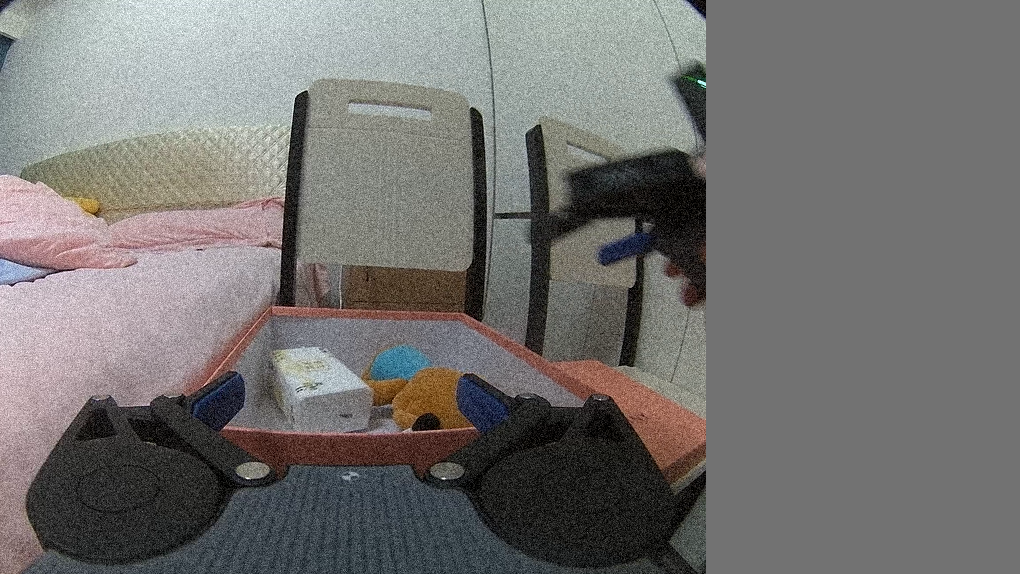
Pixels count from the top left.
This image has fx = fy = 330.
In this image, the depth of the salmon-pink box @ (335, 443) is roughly fifteen centimetres.
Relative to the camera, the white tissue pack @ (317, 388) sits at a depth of thirty-four centimetres.
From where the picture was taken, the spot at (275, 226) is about ninety-seven centimetres away.
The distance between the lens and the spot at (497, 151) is one hundred thirty-two centimetres.
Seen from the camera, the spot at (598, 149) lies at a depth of fifty-two centimetres.
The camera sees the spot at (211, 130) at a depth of one hundred seventeen centimetres.
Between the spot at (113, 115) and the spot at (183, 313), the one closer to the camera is the spot at (183, 313).
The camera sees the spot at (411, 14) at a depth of one hundred twenty centimetres.
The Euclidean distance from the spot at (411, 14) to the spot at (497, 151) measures eighty-four centimetres.
